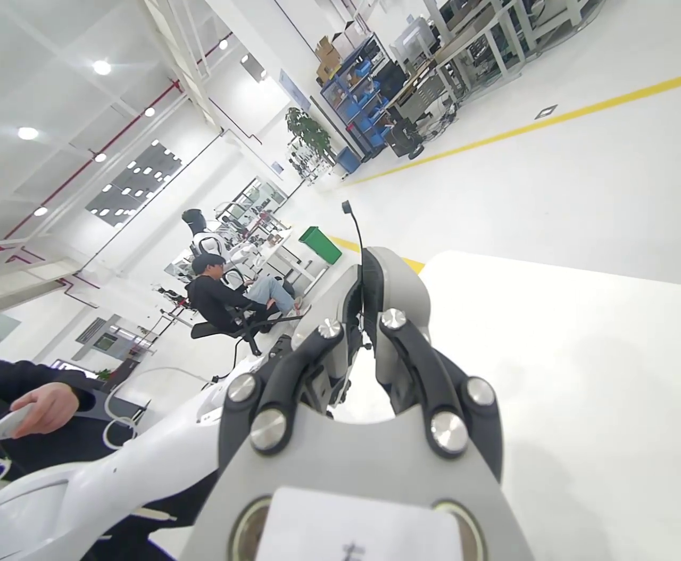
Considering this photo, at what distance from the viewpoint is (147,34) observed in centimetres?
396.6

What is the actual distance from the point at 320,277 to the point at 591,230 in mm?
2409

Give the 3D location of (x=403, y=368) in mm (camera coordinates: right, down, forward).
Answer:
(14, 35, 78)

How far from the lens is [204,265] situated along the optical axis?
2.04 metres

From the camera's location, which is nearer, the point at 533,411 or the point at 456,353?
the point at 533,411

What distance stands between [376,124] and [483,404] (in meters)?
5.41

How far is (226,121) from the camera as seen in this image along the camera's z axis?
5.72m

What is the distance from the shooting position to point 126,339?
497.4 centimetres

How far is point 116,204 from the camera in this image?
5064 millimetres

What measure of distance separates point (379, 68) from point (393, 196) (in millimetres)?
2983

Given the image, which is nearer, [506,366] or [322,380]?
[322,380]

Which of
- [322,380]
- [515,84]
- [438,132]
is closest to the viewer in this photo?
[322,380]

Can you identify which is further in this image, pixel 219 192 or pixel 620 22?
pixel 219 192

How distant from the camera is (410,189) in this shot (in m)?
2.77

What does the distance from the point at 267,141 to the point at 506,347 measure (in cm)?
705.0

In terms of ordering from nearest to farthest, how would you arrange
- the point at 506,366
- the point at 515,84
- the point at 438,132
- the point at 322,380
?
the point at 322,380, the point at 506,366, the point at 515,84, the point at 438,132

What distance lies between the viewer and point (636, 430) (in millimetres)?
233

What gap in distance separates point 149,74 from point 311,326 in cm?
707.7

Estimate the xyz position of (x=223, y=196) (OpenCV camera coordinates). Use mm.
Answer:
(-3448, -1641, 5905)

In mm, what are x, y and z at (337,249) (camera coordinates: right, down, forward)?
(-280, -154, 2850)

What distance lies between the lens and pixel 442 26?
128.65 inches

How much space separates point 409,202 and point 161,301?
237.84 inches

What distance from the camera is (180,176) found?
5503 millimetres
